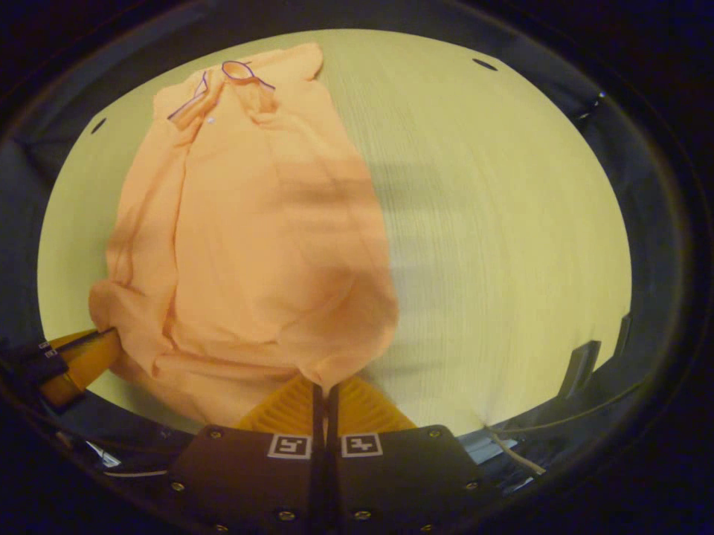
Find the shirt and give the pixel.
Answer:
[249, 224]

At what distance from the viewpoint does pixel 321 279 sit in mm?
155

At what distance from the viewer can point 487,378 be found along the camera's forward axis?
0.517ft

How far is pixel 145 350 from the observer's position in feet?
0.446

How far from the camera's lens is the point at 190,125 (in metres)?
0.161

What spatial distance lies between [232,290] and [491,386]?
228 mm

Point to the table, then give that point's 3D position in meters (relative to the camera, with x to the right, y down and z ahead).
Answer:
(502,224), at (0.125, -0.042, 0.173)

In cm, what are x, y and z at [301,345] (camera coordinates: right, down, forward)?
(-3.4, 5.6, 14.2)

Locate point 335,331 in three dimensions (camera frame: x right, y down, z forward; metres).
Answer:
(-0.013, 0.045, 0.145)

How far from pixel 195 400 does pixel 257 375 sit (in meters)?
0.077

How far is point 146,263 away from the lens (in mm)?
145

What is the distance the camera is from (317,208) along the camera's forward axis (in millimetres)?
162

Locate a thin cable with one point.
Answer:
[509, 446]

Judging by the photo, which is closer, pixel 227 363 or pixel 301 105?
pixel 227 363

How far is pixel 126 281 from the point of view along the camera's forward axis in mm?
141

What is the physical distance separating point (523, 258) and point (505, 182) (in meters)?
0.080

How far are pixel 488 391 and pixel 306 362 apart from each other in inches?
6.21

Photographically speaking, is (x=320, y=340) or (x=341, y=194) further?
(x=341, y=194)

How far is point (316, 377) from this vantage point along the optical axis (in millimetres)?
128
